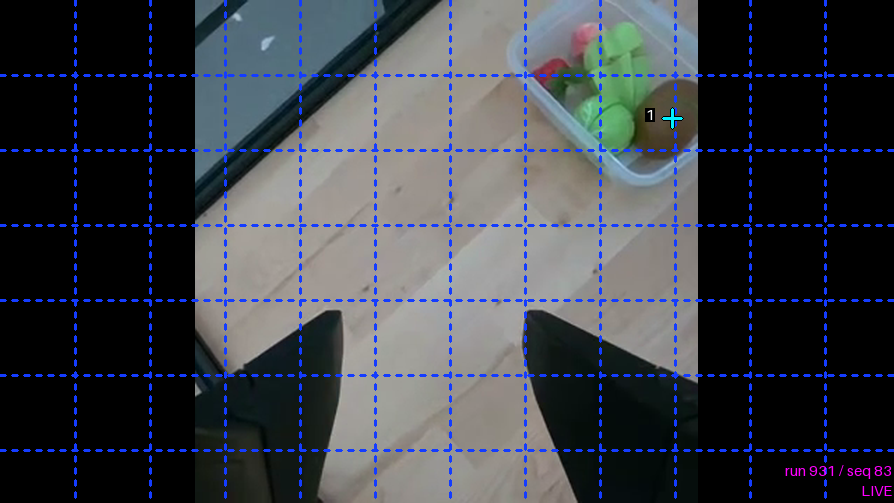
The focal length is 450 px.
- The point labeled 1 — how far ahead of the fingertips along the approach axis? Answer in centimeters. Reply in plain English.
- Along where the gripper points, the separation between its tips and the point labeled 1 is 27.2 centimeters.
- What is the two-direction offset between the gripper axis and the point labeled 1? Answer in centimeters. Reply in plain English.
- For a straight-on approach to the point labeled 1, shift the end effector 20.6 centimeters to the right and 3.7 centimeters up.
